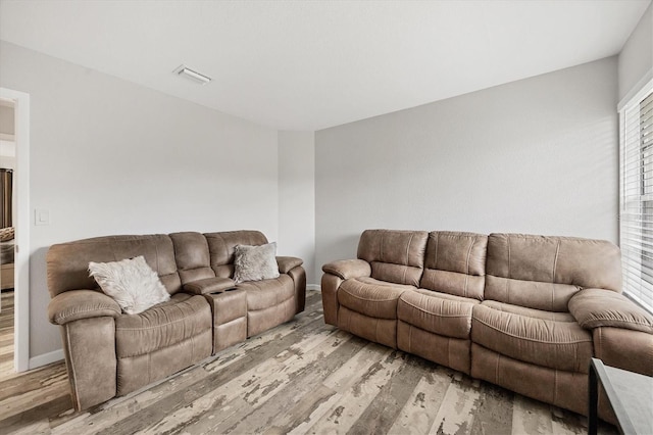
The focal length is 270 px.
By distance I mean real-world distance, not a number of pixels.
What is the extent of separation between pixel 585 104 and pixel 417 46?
5.29 feet

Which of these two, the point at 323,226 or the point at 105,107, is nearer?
the point at 105,107

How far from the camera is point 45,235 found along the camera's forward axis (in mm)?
2217

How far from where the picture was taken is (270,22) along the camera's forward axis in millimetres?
1830

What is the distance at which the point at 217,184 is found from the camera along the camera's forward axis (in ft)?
11.3

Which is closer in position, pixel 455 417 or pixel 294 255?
pixel 455 417

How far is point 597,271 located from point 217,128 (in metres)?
4.07

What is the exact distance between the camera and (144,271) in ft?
7.24

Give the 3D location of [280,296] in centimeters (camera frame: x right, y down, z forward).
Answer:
(-48, 82, 274)

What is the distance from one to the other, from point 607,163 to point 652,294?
3.57 ft

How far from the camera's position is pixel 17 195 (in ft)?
6.78

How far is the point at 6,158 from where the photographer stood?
5000mm

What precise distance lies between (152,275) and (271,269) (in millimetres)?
1098

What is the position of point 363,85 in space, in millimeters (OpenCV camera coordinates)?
(385, -1366, 2746)

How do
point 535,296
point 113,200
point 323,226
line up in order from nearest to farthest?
point 535,296 < point 113,200 < point 323,226

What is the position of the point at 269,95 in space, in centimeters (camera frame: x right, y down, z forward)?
(-64, -137, 298)

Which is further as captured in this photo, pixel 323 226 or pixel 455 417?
pixel 323 226

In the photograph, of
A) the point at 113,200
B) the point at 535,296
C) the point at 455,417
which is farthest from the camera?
the point at 113,200

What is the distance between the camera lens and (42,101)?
7.24ft

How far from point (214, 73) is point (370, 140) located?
2048mm

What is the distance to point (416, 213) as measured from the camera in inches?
128

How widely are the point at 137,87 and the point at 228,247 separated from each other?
1904 mm

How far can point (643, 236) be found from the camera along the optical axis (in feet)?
6.42
